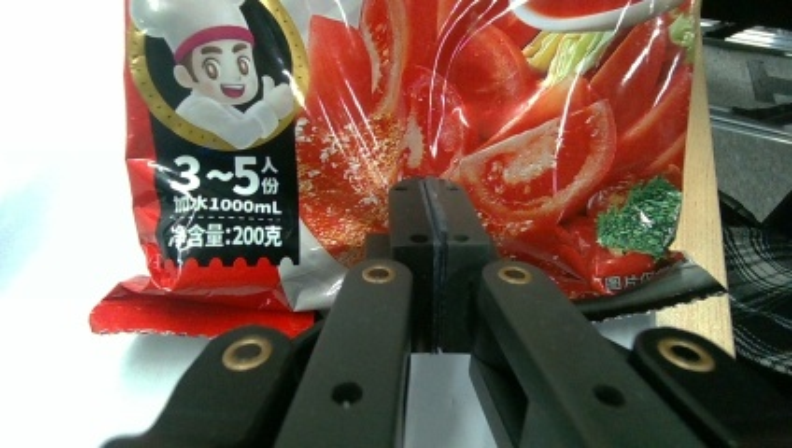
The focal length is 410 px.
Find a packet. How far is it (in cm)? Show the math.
Position in the image: (518, 98)
Opposite edges: (127, 167), (682, 167)
Size in pixels = 682 - 127 = 555 px
Physical size ≈ 15.6 cm
Distance from the camera = focal length × physical size / size in pixels = 410 × 15.6 / 555 = 11.5 cm
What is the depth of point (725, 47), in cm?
141.7
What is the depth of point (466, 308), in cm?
8.6
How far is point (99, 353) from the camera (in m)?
0.108
